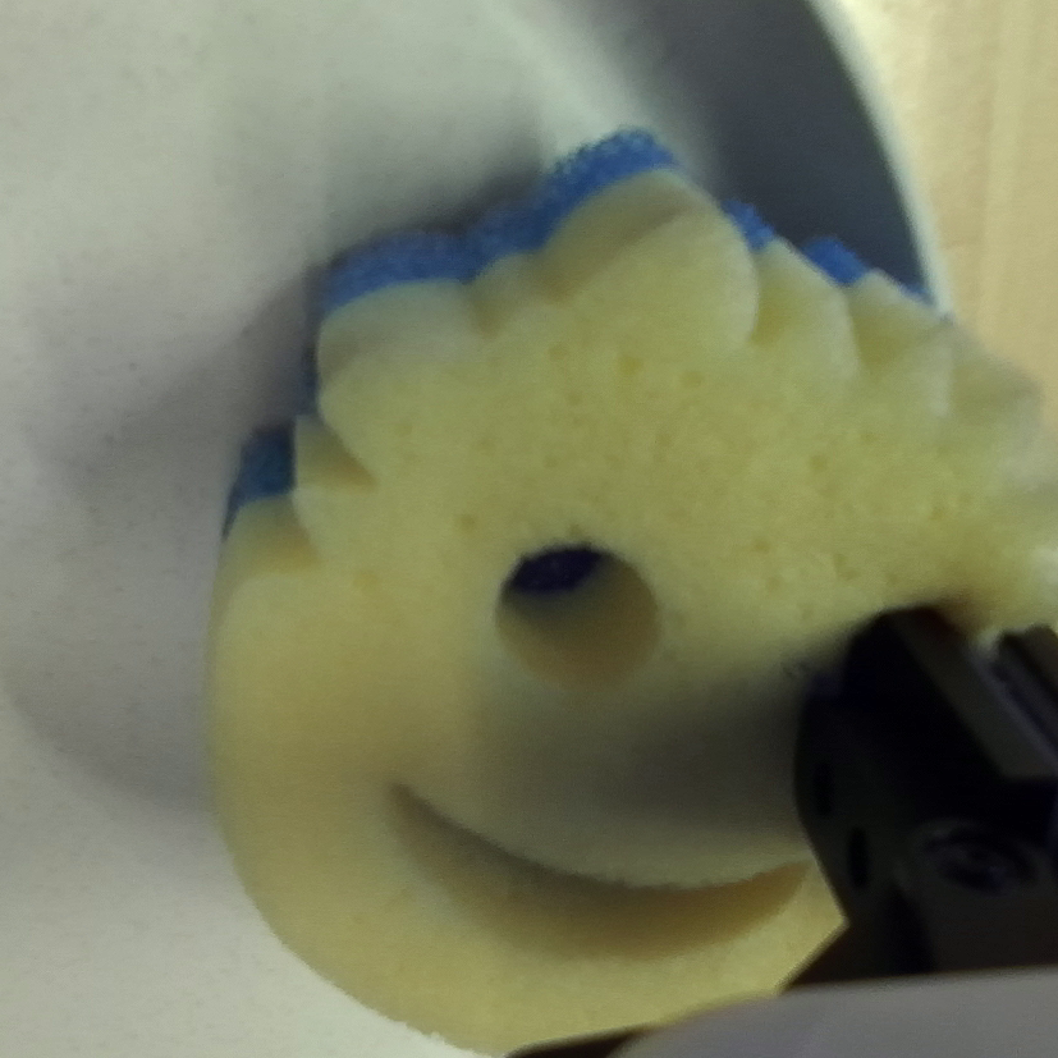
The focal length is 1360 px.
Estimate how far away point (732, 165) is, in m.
0.161
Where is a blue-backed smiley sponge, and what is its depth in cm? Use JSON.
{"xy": [662, 448], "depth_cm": 13.5}
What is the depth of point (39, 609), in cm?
17.3
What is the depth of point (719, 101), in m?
0.157
